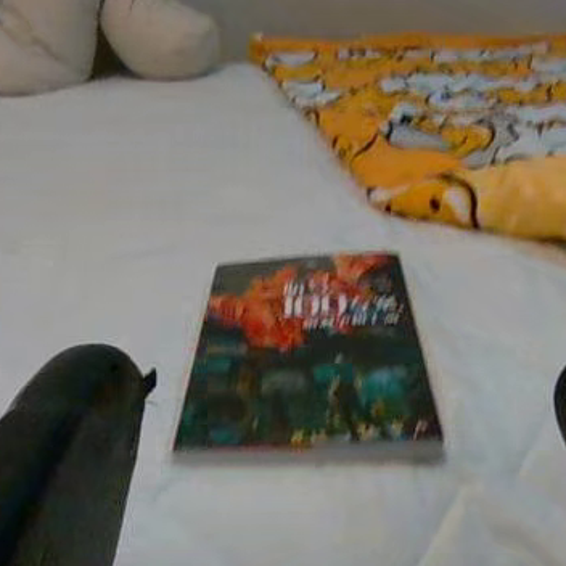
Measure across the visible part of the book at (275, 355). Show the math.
Physical size ≈ 14.1 cm
Edges: (195, 354), (423, 357)
Size in the image = √((423 - 195)² + (357 - 354)²) = 228 px
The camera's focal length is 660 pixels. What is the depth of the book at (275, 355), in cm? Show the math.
Distance from the camera = focal length × physical size / size in the image = 660 × 14.1 / 228 = 40.8 cm
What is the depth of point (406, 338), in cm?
41.1
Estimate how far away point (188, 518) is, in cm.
31.8
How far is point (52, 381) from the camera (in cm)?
8.6
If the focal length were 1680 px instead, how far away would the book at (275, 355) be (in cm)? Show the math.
Distance from the camera = focal length × physical size / size in the image = 1680 × 14.1 / 228 = 103.9 cm
